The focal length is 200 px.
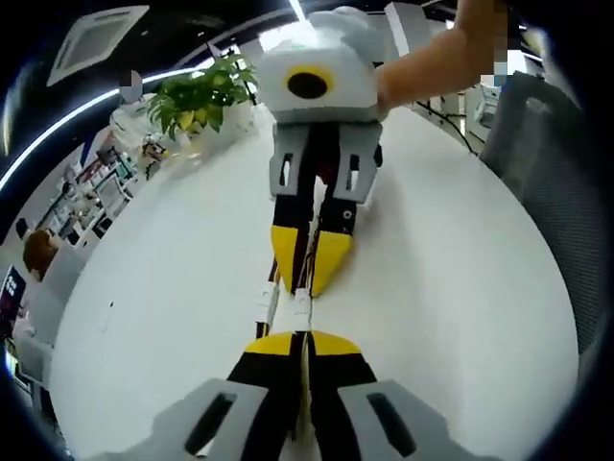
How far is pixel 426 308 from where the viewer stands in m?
0.112

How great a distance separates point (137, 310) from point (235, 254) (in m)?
0.170

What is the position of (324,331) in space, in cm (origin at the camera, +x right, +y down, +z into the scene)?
(1.4, 6.1, 12.6)

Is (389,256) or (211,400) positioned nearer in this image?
(211,400)

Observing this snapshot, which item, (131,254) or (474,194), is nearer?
(474,194)

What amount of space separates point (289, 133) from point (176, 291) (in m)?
0.200

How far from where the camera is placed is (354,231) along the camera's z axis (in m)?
0.177

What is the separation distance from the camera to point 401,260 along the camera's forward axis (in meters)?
0.143

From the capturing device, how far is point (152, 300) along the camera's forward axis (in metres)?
0.194

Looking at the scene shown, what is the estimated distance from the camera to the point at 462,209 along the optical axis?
15.3 cm

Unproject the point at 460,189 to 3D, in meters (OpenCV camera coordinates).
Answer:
(0.173, -0.056, 0.171)

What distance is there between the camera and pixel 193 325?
0.511ft

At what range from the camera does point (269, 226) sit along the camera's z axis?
0.217 m

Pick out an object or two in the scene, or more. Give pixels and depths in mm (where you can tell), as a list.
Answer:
- white table [460, 288]: 110 mm
- loose plug [263, 302]: 150 mm
- grey chair [547, 163]
- potted plant [197, 101]: 403 mm

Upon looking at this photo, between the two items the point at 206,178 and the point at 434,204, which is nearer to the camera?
the point at 434,204

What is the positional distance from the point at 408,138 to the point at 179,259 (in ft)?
1.283

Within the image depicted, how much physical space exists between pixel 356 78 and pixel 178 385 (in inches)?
10.08

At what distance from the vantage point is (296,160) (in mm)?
140
